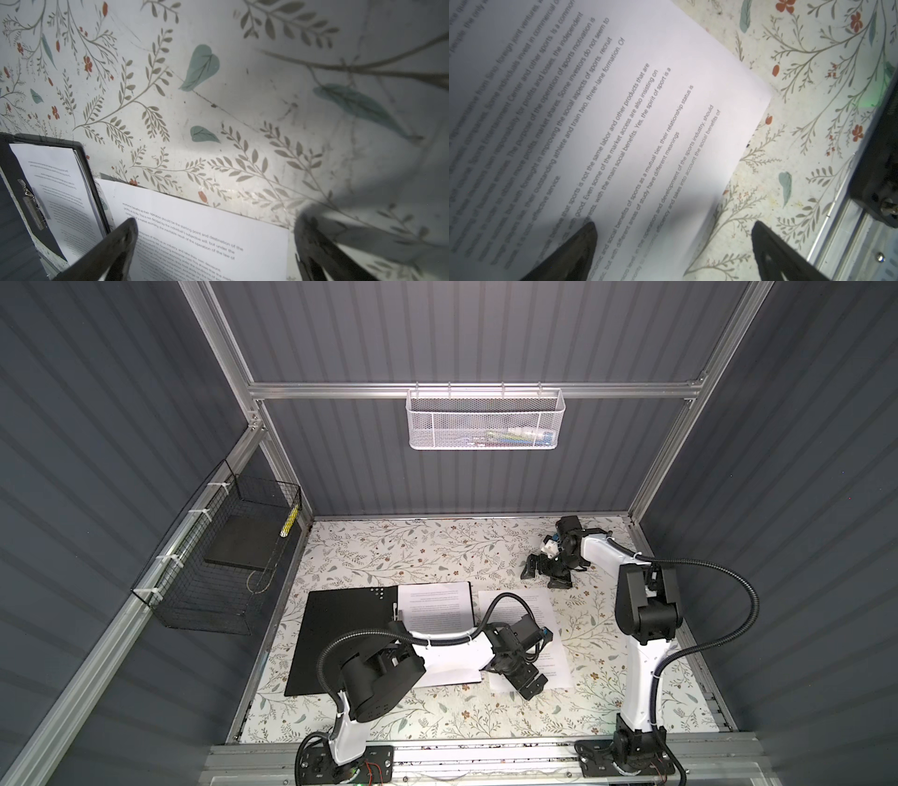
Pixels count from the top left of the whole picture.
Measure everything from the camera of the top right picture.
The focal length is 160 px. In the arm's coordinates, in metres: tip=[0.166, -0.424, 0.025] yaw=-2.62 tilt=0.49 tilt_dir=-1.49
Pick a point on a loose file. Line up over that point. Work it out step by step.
Loose file: pixel (619, 109)
Spot straight below the gripper: (667, 219)
Error right in the image: about -0.030 m
Error up in the image: about 0.069 m
Image right, in the arm's axes = (cos(yaw), sin(yaw)) = (cos(-2.62), sin(-2.62)) = (-0.867, -0.498)
Image up, in the arm's axes = (-sin(yaw), cos(yaw)) = (0.498, -0.867)
Move = error right * image right + error up * image up = -0.030 * (-0.867, -0.498) + 0.069 * (0.498, -0.867) = (0.060, -0.045) m
Target = tip + move = (0.166, -0.424) + (0.060, -0.045) = (0.226, -0.469) m
Length of the move = sqrt(0.060^2 + (-0.045)^2) = 0.075 m
Lined up to begin with (within 0.02 m)? 0.075 >= 0.02, so no
